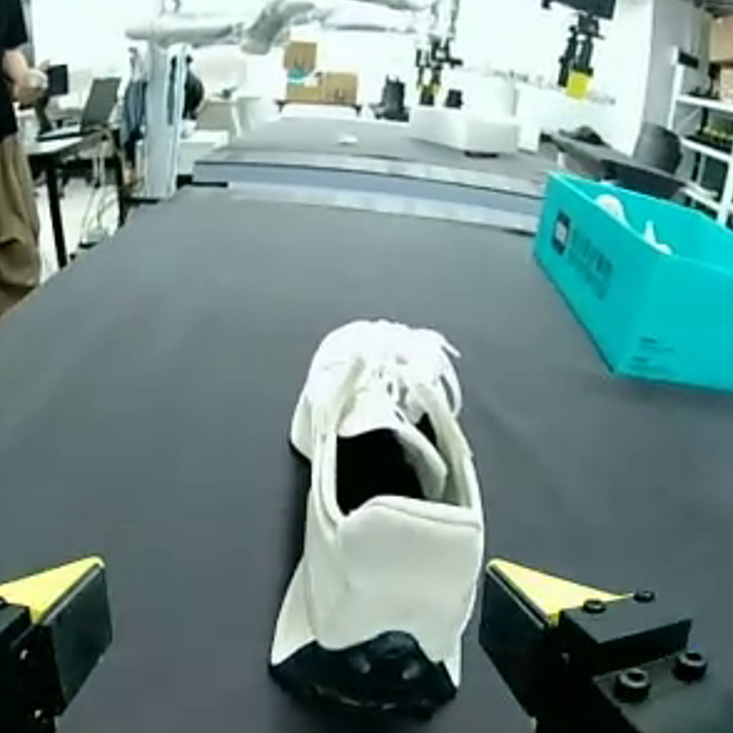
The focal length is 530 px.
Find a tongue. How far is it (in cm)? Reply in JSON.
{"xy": [372, 412], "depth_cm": 24.0}
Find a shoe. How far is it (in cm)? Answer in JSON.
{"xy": [377, 602], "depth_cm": 16.8}
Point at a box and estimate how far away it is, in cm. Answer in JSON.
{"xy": [711, 312], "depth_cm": 40.3}
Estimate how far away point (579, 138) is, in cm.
390.1
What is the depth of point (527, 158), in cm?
186.6
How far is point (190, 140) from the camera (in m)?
2.58
